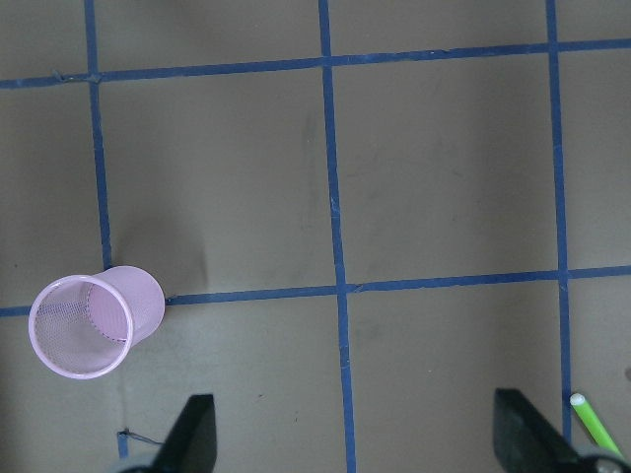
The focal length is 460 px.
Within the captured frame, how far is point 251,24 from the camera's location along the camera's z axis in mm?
473

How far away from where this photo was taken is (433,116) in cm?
48.0

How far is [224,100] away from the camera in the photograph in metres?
0.477

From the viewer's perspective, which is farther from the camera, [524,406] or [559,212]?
[559,212]

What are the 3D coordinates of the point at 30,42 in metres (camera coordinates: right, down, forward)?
(-0.298, -0.201, 0.473)

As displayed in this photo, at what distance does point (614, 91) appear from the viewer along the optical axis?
479 mm

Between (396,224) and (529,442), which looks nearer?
(529,442)

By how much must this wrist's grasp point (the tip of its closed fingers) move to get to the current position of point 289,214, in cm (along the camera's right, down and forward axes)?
(-4.1, -8.1, 32.4)

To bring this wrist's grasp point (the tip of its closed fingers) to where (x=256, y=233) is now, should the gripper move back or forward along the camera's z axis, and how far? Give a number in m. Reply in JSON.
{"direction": "forward", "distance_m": 0.325}

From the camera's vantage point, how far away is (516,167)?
0.483m

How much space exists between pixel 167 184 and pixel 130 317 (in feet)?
0.504

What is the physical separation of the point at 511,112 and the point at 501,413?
41.5cm

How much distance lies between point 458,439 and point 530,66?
1.331 feet

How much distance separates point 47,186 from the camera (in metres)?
0.481

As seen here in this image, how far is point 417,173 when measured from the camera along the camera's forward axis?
19.01 inches

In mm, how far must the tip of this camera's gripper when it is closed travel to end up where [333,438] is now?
374

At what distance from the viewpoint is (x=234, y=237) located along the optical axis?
48.5cm

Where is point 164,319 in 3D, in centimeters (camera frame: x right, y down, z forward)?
(-16.4, 8.9, 49.0)

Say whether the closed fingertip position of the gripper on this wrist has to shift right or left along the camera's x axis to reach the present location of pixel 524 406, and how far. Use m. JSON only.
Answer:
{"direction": "right", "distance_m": 0.047}

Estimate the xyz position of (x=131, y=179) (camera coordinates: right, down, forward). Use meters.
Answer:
(-0.195, -0.060, 0.481)

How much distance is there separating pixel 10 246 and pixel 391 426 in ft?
1.480

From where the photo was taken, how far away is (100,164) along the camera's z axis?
480 millimetres

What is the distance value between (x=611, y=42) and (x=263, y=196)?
399 mm

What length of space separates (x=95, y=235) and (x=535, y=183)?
1.537 ft
